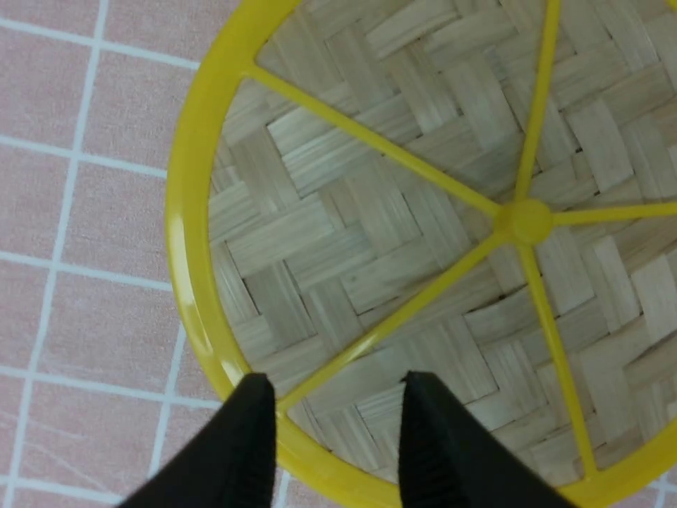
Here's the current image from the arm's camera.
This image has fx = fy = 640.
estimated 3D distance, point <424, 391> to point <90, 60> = 174 mm.
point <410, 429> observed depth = 107 mm.
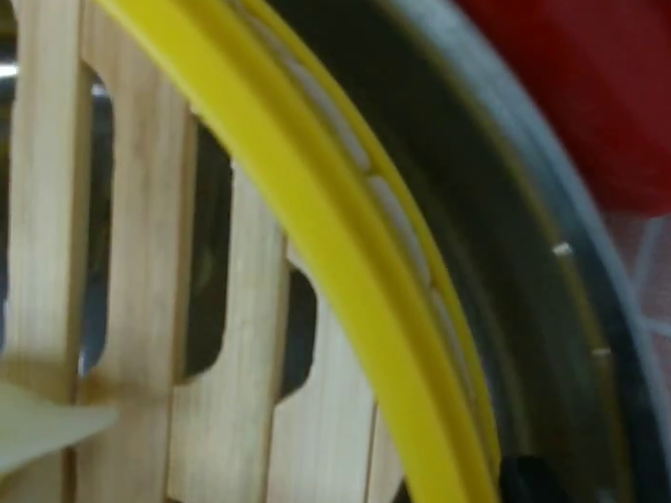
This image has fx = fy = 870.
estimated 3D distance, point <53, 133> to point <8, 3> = 20 mm.
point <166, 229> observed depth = 141 mm.
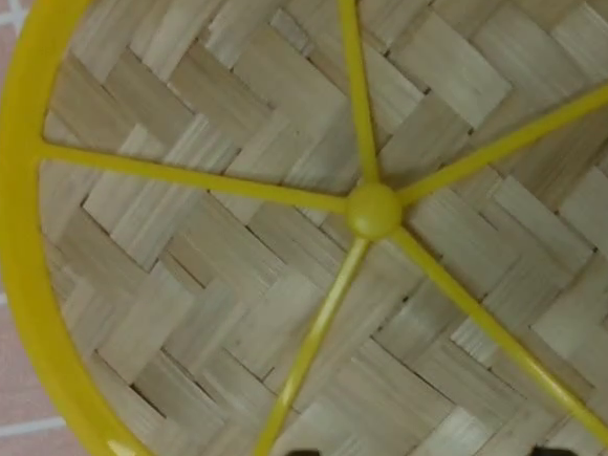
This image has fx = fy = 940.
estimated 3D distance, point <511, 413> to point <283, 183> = 84 mm.
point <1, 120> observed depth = 271 mm.
